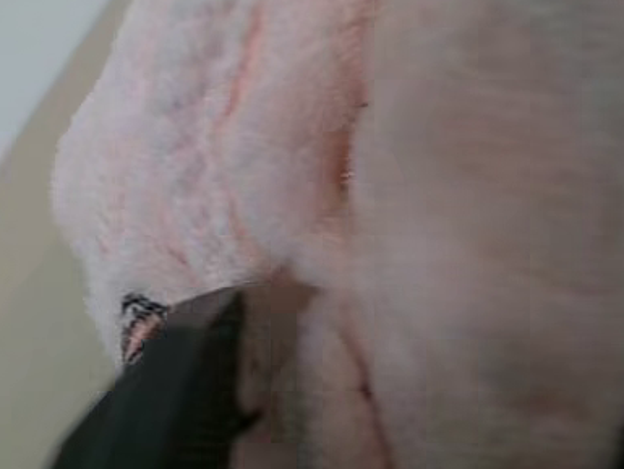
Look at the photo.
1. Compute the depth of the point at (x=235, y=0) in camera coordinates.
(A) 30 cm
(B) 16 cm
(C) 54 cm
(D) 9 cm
D
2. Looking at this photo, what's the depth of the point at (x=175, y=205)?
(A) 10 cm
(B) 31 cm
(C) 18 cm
A
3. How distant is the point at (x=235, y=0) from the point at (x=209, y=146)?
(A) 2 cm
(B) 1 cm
A
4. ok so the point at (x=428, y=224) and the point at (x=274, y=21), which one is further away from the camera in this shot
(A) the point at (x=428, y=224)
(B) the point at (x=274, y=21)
B
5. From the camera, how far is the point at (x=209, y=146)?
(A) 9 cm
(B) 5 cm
A
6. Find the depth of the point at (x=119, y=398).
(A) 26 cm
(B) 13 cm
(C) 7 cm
C
